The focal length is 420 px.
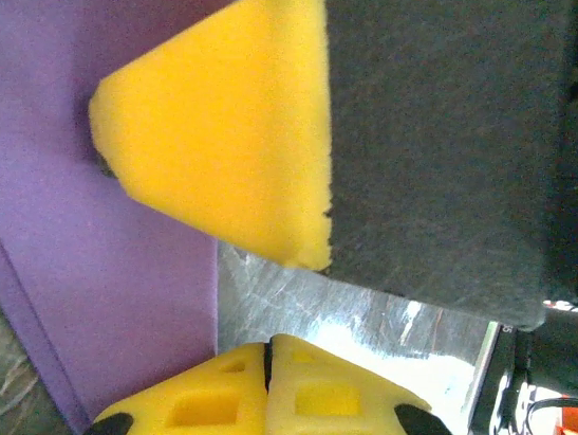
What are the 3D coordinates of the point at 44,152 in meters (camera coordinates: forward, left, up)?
(0.061, 0.037, 0.010)

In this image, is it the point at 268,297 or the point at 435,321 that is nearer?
the point at 268,297

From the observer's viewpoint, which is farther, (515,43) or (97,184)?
(97,184)

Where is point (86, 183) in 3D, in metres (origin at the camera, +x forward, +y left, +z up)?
(0.066, 0.033, 0.006)

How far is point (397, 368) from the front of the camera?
0.173m

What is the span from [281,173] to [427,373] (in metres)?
0.185

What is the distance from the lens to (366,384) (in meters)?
0.071

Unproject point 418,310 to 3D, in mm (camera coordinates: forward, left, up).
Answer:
(186, -57, -41)

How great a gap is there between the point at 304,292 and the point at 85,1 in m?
0.085

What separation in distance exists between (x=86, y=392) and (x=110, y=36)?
0.060m

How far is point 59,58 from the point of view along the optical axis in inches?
2.41

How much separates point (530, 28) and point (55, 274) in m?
0.072

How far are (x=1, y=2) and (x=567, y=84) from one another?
7.4 cm

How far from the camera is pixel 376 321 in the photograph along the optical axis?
6.05 inches

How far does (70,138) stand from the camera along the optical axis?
0.064 meters

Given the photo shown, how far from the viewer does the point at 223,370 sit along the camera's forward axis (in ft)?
0.247

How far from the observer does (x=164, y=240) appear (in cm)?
7.9

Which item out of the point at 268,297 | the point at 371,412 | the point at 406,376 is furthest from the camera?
the point at 406,376

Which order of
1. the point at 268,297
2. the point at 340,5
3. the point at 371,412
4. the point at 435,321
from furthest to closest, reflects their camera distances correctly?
the point at 435,321
the point at 268,297
the point at 371,412
the point at 340,5

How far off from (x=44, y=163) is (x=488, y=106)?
62 mm

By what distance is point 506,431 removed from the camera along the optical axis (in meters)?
0.293

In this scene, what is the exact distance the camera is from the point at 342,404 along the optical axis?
7.3cm

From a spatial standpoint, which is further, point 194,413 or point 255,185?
point 194,413
